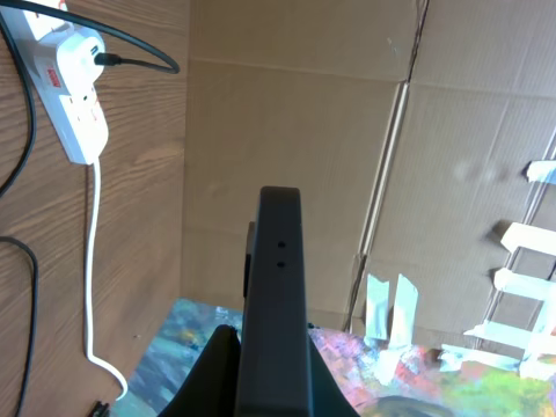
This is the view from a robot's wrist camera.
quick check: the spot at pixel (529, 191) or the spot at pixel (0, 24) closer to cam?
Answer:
the spot at pixel (0, 24)
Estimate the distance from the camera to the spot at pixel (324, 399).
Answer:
63 millimetres
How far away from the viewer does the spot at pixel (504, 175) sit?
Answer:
809 millimetres
